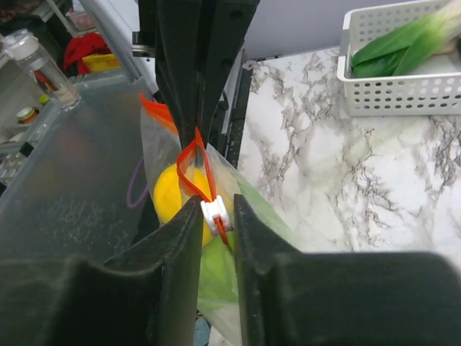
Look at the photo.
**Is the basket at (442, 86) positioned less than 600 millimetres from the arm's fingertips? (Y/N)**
Y

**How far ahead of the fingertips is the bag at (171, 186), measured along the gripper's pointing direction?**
7.3 centimetres

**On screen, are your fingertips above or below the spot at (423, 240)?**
above

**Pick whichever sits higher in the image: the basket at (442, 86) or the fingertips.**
the basket at (442, 86)

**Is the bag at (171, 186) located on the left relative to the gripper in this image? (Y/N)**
Y

